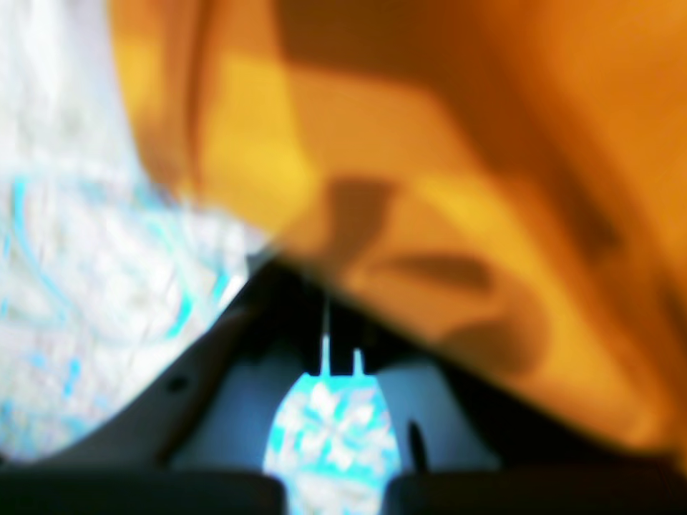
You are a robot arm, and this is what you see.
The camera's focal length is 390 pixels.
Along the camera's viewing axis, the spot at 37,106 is 0.135 meters out.
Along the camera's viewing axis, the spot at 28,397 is 0.296 meters out.
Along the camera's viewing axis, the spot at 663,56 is 0.076 meters out.
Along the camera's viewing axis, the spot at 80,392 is 0.261 meters out.
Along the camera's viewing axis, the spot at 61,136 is 0.139 meters out.
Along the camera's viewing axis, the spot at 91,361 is 0.231 meters out.
